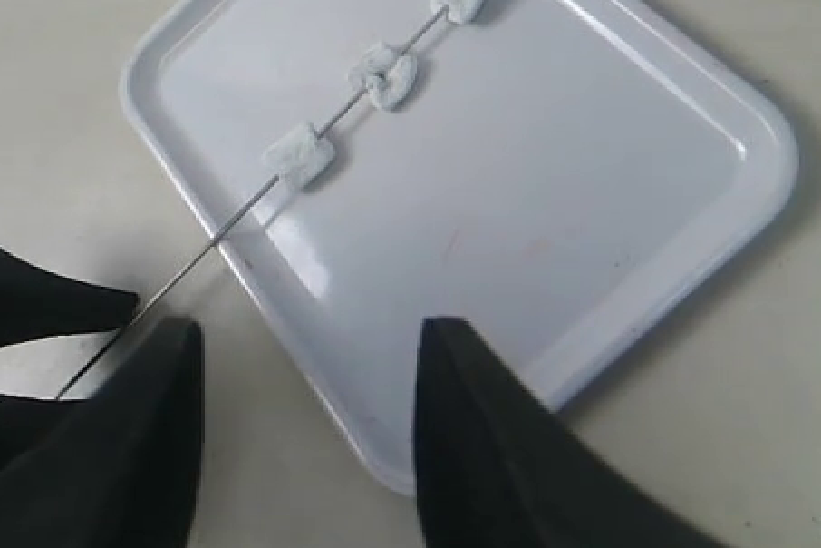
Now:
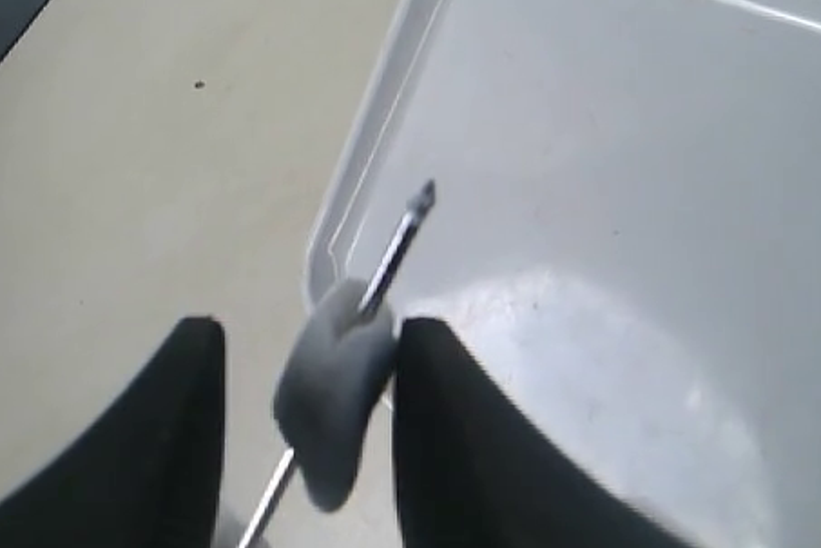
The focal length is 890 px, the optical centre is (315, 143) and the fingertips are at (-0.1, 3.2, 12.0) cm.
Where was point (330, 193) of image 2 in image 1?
[173, 13]
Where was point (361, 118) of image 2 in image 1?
out of view
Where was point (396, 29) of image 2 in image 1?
out of view
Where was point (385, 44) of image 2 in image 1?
out of view
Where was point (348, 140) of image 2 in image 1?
out of view
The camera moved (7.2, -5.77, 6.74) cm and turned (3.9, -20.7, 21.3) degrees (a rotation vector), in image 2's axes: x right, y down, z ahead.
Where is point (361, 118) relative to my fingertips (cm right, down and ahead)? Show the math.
Match in image 1: out of view, so can't triangulate
Depth by eye ≈ 37.4 cm
Right of the camera = (x - centre x) × depth / focal length = (361 - 315) × 37.4 / 890 = 1.9 cm
Down from the camera = (y - centre y) × depth / focal length = (118 - 143) × 37.4 / 890 = -1.1 cm
Offset = (right, down, depth) - fingertips = (1.9, -1.1, 37.4) - (-0.1, 3.2, 12.0) = (2.0, -4.3, 25.4) cm
Between the fingers? no
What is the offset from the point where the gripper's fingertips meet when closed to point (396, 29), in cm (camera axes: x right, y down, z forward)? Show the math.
Match in image 1: out of view, so can't triangulate
Depth by eye ≈ 36.4 cm
Right of the camera = (x - centre x) × depth / focal length = (396 - 315) × 36.4 / 890 = 3.3 cm
Down from the camera = (y - centre y) × depth / focal length = (29 - 143) × 36.4 / 890 = -4.7 cm
Offset = (right, down, depth) - fingertips = (3.3, -4.7, 36.4) - (-0.1, 3.2, 12.0) = (3.4, -7.9, 24.4) cm
Between the fingers? no
